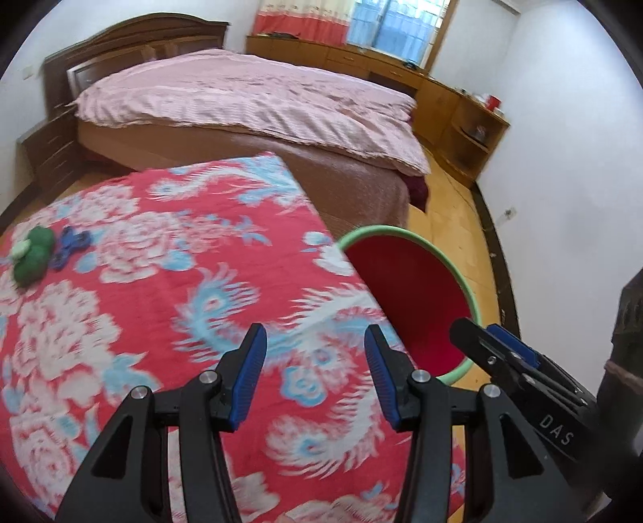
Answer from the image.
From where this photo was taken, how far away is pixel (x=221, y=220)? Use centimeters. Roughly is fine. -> 28
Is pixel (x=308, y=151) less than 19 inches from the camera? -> no
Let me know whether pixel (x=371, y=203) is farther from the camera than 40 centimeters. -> yes
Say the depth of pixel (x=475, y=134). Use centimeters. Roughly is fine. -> 181
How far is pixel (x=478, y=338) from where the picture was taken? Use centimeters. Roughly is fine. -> 12
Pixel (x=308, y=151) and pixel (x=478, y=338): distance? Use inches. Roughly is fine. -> 27
